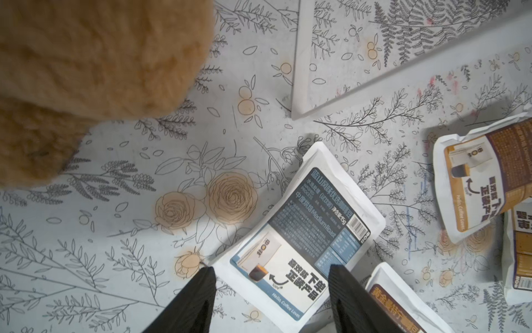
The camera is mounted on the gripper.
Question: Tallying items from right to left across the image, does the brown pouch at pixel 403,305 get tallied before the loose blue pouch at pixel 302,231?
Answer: Yes

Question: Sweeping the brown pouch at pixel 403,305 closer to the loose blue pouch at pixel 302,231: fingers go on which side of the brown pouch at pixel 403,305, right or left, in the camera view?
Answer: Right

